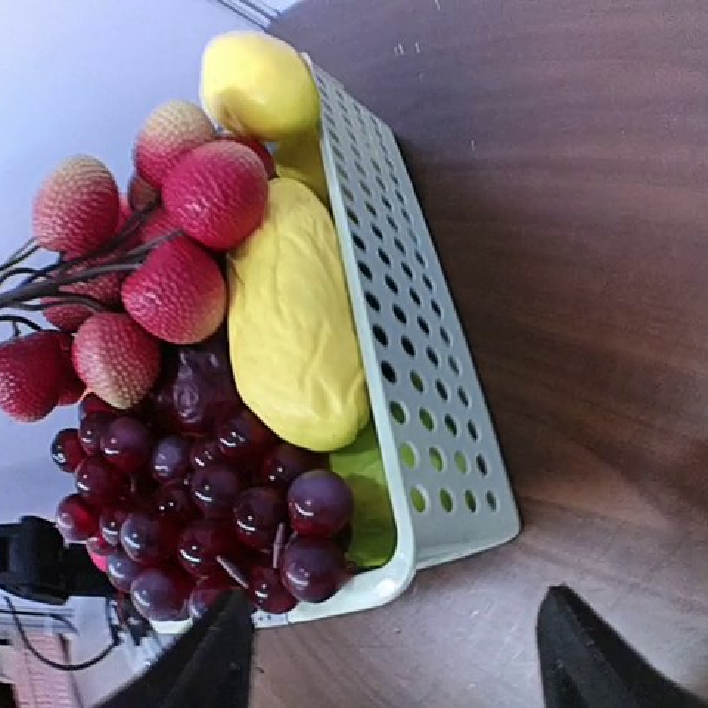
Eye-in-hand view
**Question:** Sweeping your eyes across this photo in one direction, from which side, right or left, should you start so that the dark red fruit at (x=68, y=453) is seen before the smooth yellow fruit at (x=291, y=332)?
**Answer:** left

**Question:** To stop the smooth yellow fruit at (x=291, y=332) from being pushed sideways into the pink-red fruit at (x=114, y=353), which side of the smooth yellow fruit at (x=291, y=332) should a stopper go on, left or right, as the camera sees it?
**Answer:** left

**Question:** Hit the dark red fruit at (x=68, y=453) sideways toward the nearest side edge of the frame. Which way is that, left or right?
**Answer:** left

